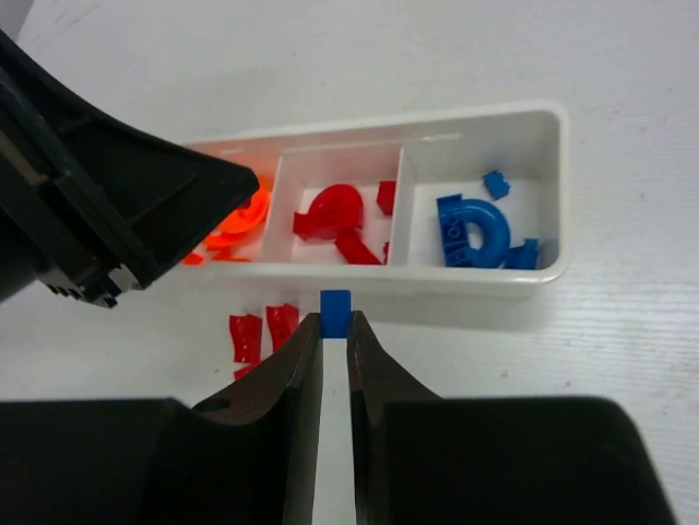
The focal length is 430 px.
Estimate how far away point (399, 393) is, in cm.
7.9
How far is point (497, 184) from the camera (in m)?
0.27
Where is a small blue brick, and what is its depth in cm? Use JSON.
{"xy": [335, 301], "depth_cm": 14.3}
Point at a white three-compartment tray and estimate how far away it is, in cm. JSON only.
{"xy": [438, 153], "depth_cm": 26.4}
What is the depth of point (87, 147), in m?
0.16
